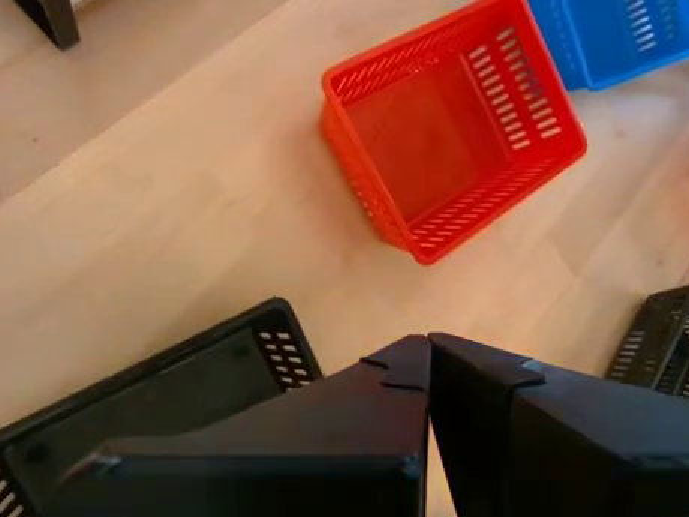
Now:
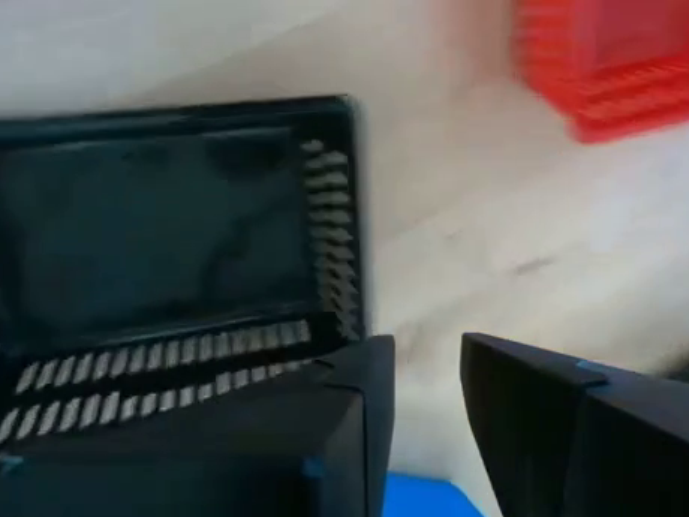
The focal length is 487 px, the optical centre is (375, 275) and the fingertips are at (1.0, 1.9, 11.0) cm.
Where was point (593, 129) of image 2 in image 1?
[431, 253]
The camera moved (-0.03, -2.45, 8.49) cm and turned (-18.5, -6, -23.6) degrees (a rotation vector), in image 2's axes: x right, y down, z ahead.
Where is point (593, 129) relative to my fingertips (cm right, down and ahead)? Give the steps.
Same point in image 1: (431, 253)
Lens distortion: small
Without the rotation = (431, 253) rotated by (18.5, 6, 23.6) degrees = (526, 128)
Disparity in x = 526 - 593 = -67 px
Pixels from centre = 526 - 375 = 151 px
Depth = (focal length * move right - pixels from centre * move ahead) / disparity = (487 * (-0.03) - 151 * 8.49) / (-67) = (-14.61 - 1281.99) / (-67) = -1296.6 / (-67) = 19.4 cm
Right of the camera = (x - centre x) * depth / focal length = (593 - 375) * 19.4 / 487 = 8.7 cm
Down from the camera = (y - centre y) * depth / focal length = (129 - 275) * 19.4 / 487 = -5.8 cm
Offset = (right, down, depth) - fingertips = (8.7, -5.8, 19.4) - (1.0, 1.9, 11.0) = (7.7, -7.7, 8.4) cm
Is that point where the fingertips would close? no
